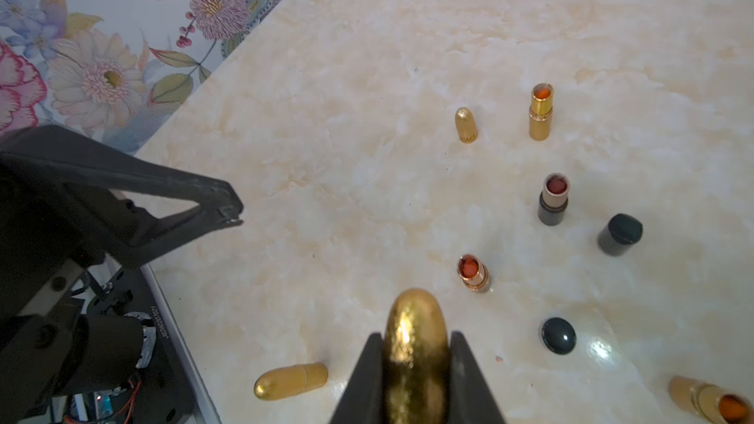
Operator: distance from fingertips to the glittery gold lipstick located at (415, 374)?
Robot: ~0.016m
